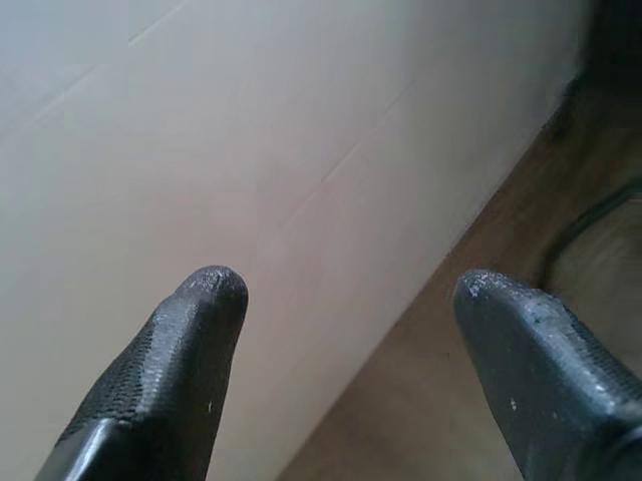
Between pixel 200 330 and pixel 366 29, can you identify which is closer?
pixel 200 330

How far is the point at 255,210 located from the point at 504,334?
0.363 m

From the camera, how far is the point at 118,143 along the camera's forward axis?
0.295 metres

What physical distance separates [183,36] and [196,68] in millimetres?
24

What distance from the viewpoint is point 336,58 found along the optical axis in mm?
410

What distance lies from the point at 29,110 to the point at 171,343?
259 mm

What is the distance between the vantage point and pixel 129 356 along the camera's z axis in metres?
0.064

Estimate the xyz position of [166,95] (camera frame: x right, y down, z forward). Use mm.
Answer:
(-118, -108, 305)

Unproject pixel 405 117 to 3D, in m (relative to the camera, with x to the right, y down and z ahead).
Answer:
(0.111, -0.163, 0.544)

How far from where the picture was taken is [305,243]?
0.505 meters

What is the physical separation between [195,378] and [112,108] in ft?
0.901

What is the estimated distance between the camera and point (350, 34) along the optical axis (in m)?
0.410

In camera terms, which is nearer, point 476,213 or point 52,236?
point 52,236

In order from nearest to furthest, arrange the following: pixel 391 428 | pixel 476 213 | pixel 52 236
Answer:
pixel 52 236 < pixel 391 428 < pixel 476 213

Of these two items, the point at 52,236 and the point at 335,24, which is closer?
the point at 52,236

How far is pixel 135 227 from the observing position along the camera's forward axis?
334mm

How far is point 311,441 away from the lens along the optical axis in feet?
2.538

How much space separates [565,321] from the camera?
68 millimetres

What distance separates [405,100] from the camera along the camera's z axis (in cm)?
52.7

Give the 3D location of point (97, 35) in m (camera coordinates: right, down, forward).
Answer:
(-0.143, -0.130, 0.257)

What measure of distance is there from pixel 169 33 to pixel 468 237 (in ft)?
2.406

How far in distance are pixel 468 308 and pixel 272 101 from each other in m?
0.328

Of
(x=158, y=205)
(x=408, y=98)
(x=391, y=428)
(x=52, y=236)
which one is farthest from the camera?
(x=391, y=428)
